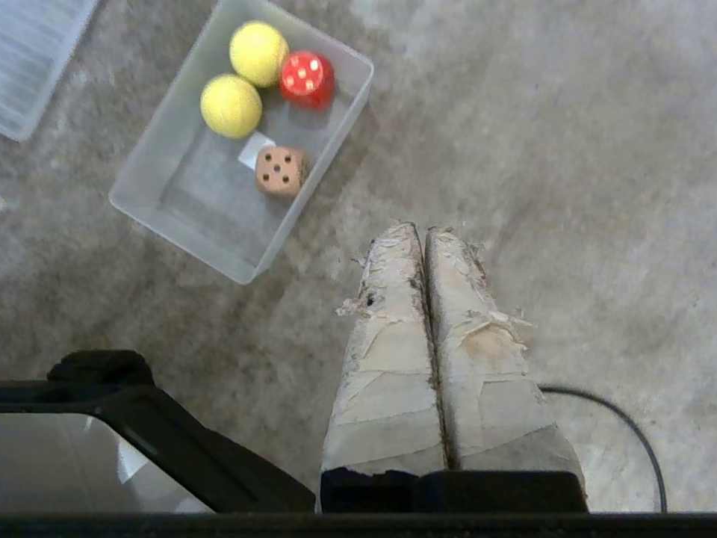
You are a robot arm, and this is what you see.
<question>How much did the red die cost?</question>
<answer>The photo can't tell me what the red die cost.</answer>
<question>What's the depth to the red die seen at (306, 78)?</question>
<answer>52.1cm</answer>
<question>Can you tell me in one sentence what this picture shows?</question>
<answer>A gripper with two worn, tape-wrapped fingers points over a mottled grey surface, near a translucent plastic box holding two yellow balls, a red die and a tan die.</answer>
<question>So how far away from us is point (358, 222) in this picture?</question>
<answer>57.1cm</answer>
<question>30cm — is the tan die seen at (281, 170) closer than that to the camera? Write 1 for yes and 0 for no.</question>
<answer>0</answer>
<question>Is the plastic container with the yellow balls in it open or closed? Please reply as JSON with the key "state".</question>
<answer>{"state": "open"}</answer>
